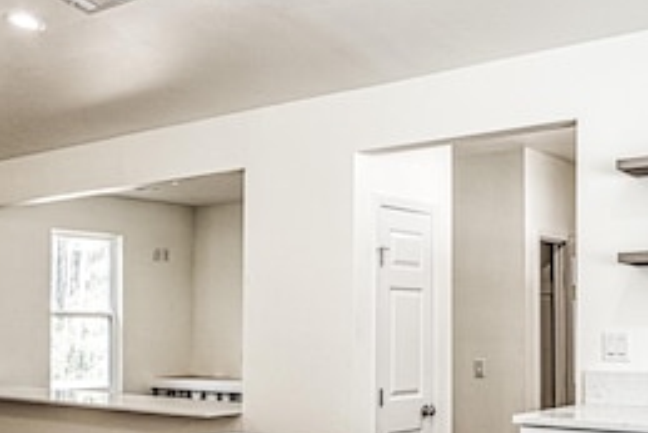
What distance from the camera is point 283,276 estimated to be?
4941mm

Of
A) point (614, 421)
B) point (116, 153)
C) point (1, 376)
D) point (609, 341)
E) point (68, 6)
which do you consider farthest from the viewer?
point (1, 376)

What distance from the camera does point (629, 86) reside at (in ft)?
11.8

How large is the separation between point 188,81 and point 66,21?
755 mm

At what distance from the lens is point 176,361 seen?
9254 millimetres

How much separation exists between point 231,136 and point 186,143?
43 cm

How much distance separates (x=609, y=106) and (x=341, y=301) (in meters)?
1.74

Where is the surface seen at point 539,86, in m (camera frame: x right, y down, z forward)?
(0.98, -0.58, 3.90)

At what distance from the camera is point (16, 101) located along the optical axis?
5.71m

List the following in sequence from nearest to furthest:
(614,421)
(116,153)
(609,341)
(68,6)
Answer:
(614,421), (609,341), (68,6), (116,153)

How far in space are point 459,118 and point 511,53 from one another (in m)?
0.40

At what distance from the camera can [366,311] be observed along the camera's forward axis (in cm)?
459

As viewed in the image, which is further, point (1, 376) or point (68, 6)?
point (1, 376)

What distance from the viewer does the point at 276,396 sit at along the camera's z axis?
489 cm

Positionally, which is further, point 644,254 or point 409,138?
point 409,138

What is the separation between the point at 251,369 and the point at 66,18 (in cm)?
208

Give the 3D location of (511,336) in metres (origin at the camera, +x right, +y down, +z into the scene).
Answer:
(1.38, 0.88, 6.21)

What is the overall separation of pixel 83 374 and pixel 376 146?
5.15 metres

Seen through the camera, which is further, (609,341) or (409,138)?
(409,138)

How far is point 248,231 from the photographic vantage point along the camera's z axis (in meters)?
5.15

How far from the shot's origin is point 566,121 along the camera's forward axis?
380 cm

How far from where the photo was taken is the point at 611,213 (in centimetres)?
360

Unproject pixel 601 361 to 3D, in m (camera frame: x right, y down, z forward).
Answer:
(1.18, 0.61, 3.53)
